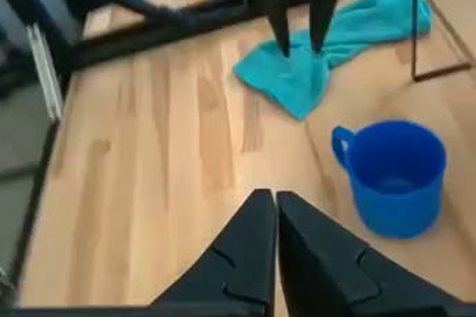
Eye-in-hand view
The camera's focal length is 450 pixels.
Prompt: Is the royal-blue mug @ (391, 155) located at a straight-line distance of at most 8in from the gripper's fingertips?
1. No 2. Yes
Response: 1.

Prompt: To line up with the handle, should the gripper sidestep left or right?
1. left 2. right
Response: 2.

